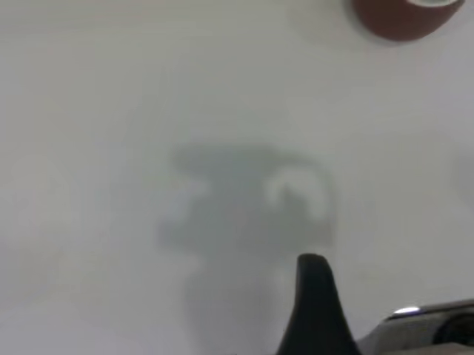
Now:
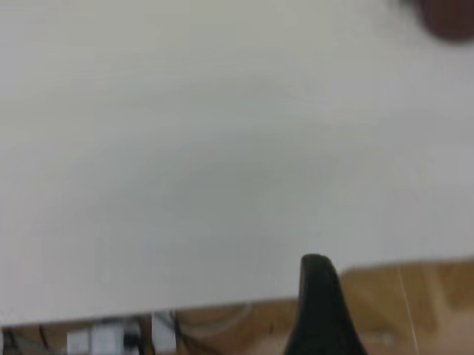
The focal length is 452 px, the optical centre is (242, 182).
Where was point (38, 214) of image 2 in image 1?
[58, 279]
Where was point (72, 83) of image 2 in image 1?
[57, 114]
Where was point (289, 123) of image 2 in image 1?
[328, 148]
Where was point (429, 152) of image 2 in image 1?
out of view
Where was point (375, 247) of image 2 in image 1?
[425, 288]
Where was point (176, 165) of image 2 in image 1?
[200, 211]
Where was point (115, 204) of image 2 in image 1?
[139, 262]
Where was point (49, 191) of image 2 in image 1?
[64, 253]
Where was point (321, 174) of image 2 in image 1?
[366, 210]
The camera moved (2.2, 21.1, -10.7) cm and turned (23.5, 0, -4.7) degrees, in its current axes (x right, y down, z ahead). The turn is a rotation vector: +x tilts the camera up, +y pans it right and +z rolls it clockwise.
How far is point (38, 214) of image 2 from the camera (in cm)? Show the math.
In image 1: (58, 279)
Lens distortion: small
Corrected for the turn = (58, 279) rotated by (-23.5, 0, 4.7) degrees = (5, 485)
Disparity in y = 485 - 214 = 271 px
Pixels from centre = 485 - 182 = 303 px
Depth = (focal length * move down - pixels from centre * move ahead) / disparity = (452 * 21.1 - 303 * (-10.7)) / 271 = (9537.2 - (-3242.1)) / 271 = 12779.3 / 271 = 47.2 cm
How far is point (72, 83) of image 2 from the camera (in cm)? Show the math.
In image 1: (57, 114)
Lens distortion: small
Corrected for the turn = (57, 114) rotated by (-23.5, 0, 4.7) degrees = (52, 287)
Disparity in y = 287 - 83 = 204 px
Pixels from centre = 287 - 182 = 105 px
Depth = (focal length * move down - pixels from centre * move ahead) / disparity = (452 * 21.1 - 105 * (-10.7)) / 204 = (9537.2 - (-1123.5)) / 204 = 10660.7 / 204 = 52.3 cm
